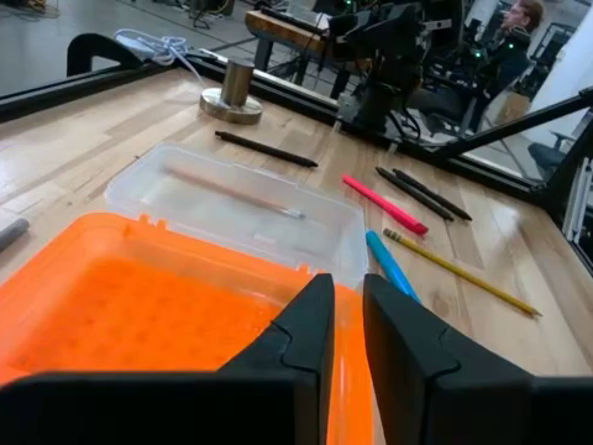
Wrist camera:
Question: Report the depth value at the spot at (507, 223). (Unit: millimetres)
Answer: Roughly 615 mm.

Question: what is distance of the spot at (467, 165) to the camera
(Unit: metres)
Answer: The camera is 0.731 m from the spot at (467, 165).

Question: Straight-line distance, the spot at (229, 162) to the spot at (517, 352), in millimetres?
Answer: Close to 352 mm.

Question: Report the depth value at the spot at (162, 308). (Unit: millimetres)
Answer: That's 281 mm.

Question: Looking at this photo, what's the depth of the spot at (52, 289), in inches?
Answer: Depth: 10.2 in.

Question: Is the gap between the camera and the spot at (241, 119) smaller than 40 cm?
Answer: No.

